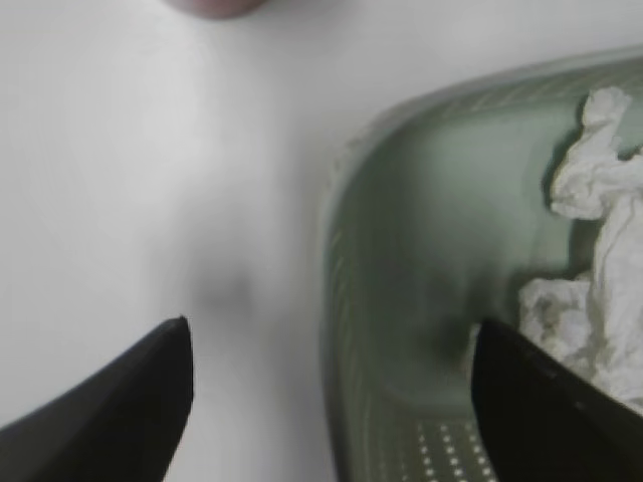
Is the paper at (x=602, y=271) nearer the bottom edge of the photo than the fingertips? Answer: No.
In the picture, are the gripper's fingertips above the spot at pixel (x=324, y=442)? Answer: Yes.
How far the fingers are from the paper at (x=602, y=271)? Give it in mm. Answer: 114 millimeters.
